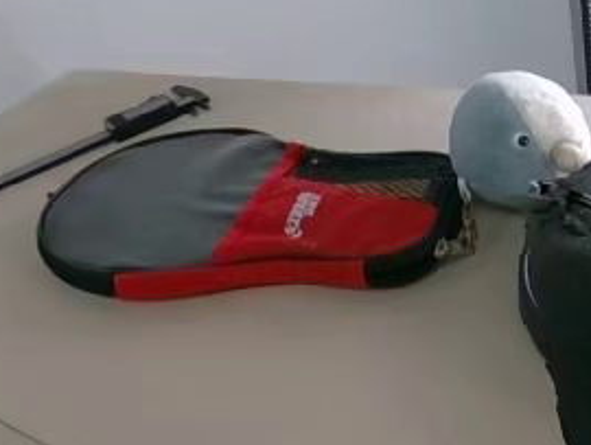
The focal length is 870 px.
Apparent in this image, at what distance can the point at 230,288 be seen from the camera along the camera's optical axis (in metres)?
0.470

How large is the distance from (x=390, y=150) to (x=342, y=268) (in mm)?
135

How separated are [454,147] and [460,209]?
36 mm

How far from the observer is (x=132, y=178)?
56.9 cm

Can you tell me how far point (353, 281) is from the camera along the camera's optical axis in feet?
1.464

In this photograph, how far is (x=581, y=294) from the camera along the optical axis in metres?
0.093

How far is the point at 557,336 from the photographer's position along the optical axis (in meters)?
0.098

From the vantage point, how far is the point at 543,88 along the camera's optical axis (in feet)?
1.480

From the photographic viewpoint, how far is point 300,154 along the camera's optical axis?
540 millimetres

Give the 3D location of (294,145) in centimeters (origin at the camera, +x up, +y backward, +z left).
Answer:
(4.8, -54.6, 0.1)

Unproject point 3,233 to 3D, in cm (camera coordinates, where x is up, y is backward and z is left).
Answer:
(-0.9, -57.8, 20.1)

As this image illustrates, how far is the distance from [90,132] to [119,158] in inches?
4.59

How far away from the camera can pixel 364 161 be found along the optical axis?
0.520m

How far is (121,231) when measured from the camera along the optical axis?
0.511 m

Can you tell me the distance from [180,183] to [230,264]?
0.102 metres

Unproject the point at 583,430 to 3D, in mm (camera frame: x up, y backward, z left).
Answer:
(-21, -95, -28)
